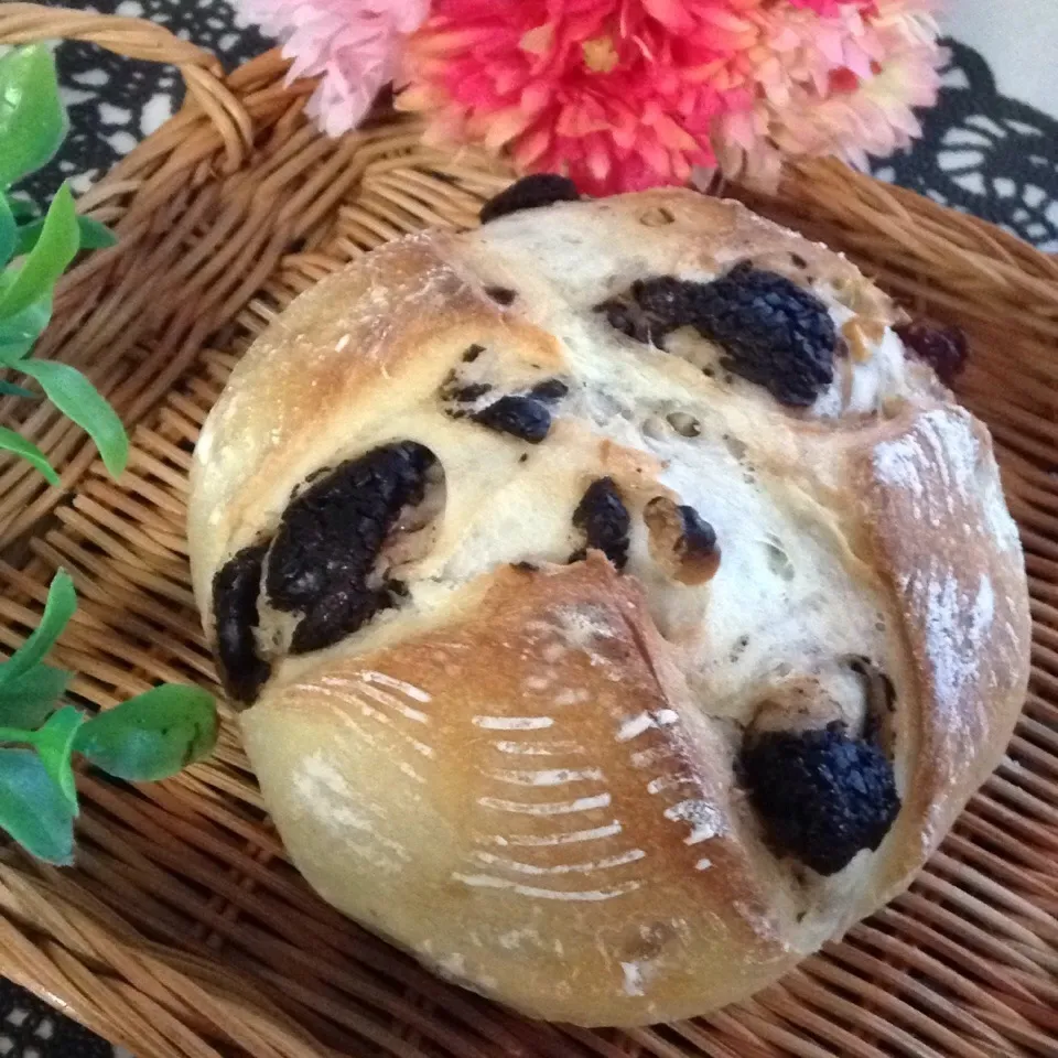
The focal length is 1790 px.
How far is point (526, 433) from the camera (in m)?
0.257
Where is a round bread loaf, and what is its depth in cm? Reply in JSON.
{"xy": [607, 602], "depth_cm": 24.4}
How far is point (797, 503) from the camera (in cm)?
26.4
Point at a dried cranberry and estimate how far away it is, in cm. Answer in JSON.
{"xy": [937, 348], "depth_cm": 30.8}
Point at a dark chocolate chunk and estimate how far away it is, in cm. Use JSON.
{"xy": [742, 325], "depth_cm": 26.9}
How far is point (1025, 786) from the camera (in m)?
0.310
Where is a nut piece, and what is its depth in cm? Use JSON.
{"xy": [681, 541], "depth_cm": 24.8}
